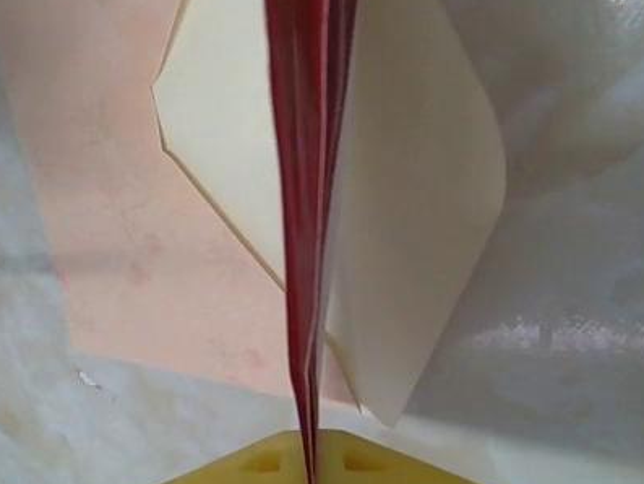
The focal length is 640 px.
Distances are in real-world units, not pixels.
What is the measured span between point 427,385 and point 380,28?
8.3 centimetres

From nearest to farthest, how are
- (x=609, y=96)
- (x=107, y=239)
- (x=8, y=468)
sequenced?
(x=609, y=96) < (x=107, y=239) < (x=8, y=468)

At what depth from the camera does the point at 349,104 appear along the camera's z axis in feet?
0.44

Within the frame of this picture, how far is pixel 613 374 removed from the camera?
130 mm

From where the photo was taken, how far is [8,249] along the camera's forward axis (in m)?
0.23

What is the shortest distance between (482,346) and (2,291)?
0.605 feet

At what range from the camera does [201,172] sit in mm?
165

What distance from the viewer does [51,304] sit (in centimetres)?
22.5

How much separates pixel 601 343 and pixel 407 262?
42 mm

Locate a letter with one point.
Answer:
(307, 70)

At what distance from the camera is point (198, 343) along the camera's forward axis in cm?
19.2

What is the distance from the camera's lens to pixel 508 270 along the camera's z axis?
13.3 cm

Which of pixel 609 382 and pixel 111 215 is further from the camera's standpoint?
pixel 111 215

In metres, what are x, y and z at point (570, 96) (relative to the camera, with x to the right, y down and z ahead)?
(0.044, -0.026, 0.114)

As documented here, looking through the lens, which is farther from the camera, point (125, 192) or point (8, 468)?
point (8, 468)

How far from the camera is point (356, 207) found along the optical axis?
14.4 centimetres

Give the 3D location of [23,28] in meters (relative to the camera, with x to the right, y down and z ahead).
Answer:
(-0.086, -0.062, 0.179)

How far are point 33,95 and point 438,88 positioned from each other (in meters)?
0.13
